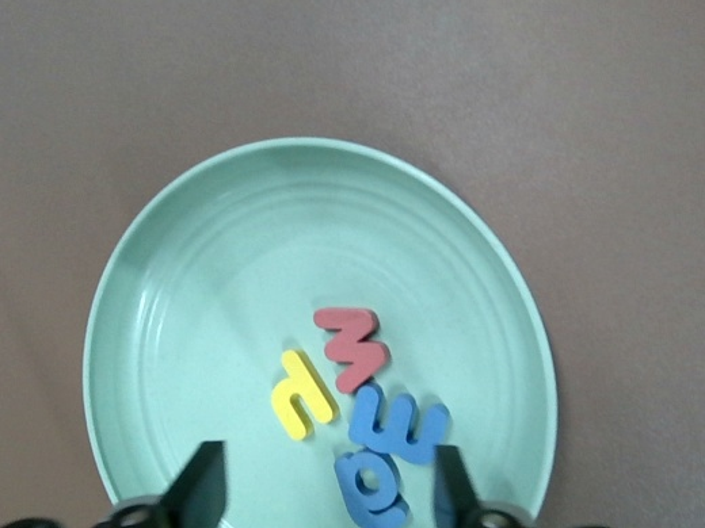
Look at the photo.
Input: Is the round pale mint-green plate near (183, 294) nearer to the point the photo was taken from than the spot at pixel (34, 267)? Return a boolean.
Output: true
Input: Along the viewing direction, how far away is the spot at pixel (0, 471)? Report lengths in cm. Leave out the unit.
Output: 28.8
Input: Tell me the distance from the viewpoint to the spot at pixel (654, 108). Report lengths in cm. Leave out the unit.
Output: 18.7
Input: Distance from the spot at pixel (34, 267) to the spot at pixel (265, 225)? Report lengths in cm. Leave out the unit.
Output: 14.4
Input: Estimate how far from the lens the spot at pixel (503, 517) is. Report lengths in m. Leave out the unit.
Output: 0.110
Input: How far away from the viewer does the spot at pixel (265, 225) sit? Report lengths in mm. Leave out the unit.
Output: 225
